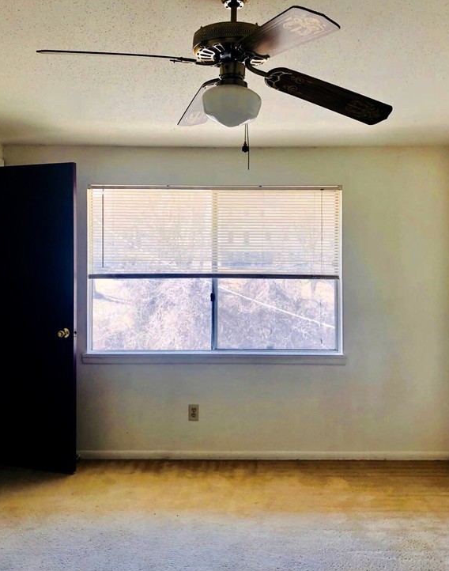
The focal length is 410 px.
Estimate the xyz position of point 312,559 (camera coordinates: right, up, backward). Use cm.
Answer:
(43, -133, -200)

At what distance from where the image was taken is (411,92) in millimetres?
2192

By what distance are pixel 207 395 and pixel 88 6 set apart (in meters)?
2.51

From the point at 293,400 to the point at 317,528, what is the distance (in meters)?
1.01

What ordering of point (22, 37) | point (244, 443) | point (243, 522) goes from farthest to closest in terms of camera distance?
point (244, 443) > point (243, 522) > point (22, 37)

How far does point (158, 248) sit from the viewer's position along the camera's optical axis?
3.14m

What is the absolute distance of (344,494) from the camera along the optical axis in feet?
8.57

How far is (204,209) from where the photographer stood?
124 inches

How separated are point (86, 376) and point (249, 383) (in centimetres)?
125

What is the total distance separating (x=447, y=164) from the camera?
3.15 meters

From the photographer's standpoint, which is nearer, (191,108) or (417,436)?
(191,108)

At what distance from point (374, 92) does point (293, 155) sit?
1003 millimetres

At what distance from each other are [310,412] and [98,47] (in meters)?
2.71

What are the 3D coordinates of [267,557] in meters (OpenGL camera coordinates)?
(0.21, -1.33, -2.01)

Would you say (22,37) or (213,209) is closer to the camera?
(22,37)

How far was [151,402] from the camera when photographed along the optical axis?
3133 millimetres

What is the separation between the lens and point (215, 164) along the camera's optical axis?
3155 millimetres

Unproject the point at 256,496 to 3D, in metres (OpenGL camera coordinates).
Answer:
(0.20, -1.32, -2.58)

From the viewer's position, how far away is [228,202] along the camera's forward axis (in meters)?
3.15

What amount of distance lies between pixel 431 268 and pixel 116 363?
8.22ft

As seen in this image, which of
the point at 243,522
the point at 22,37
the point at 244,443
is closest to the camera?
the point at 22,37

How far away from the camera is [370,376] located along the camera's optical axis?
3160 millimetres
